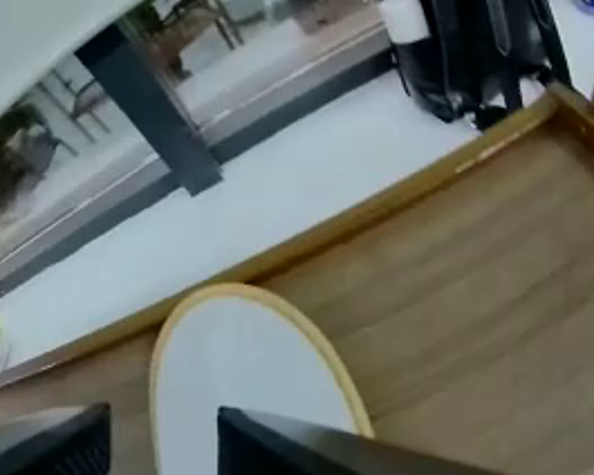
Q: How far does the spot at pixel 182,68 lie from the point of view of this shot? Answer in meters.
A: approx. 0.756 meters
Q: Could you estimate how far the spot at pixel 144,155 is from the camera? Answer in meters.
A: approx. 0.723 meters
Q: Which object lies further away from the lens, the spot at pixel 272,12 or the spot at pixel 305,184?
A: the spot at pixel 272,12
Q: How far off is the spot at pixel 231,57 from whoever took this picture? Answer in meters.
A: approx. 0.799 meters
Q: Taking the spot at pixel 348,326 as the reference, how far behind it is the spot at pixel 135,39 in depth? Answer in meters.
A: approx. 0.240 meters
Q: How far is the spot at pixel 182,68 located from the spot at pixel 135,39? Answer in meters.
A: approx. 0.356 meters
